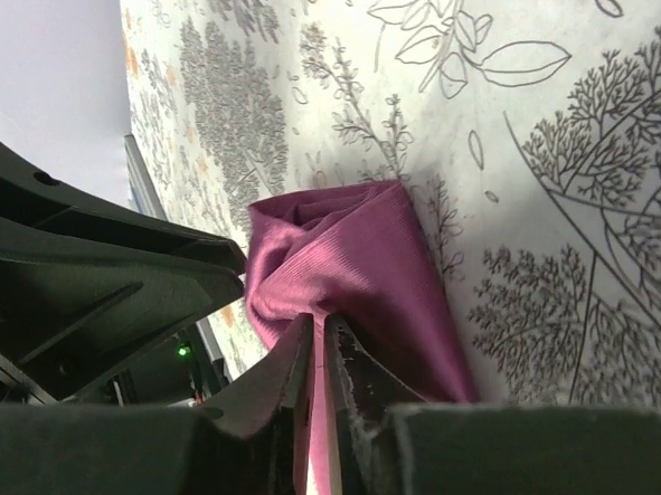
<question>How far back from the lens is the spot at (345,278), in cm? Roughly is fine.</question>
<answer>roughly 12 cm</answer>
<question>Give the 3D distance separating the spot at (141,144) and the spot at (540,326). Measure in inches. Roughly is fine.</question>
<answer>roughly 19 in</answer>
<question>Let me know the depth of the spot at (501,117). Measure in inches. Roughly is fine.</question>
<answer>roughly 4 in</answer>
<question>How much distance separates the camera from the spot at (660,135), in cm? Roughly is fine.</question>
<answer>roughly 8 cm</answer>
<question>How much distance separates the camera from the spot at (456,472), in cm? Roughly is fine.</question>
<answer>roughly 3 cm</answer>
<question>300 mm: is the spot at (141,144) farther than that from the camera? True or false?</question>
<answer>true</answer>
